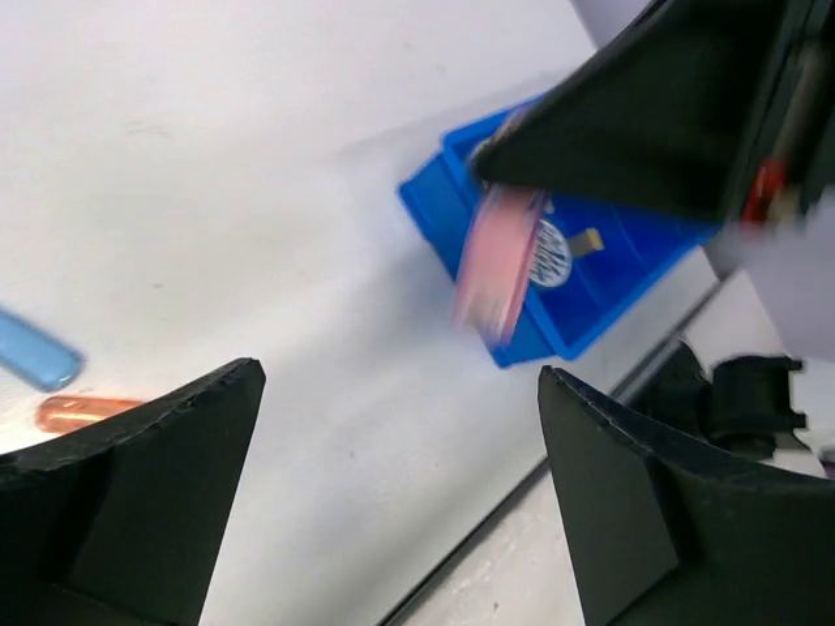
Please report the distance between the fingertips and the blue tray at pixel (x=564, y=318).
0.354 metres, roughly.
